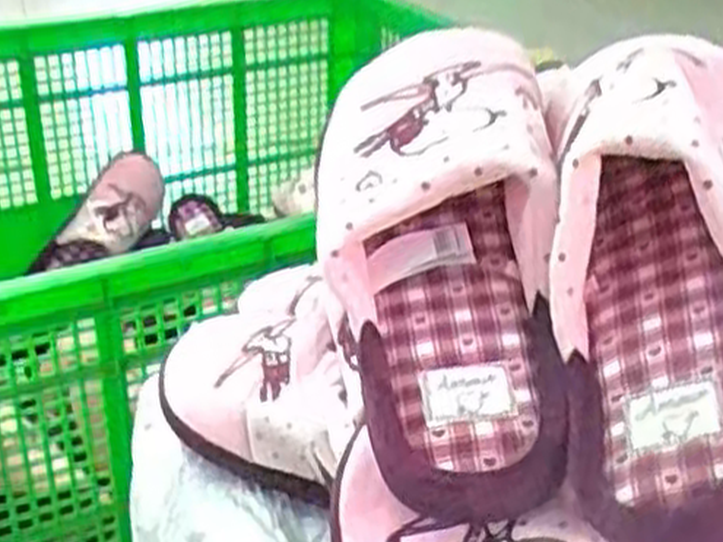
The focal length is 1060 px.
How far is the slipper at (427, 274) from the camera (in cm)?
42.1
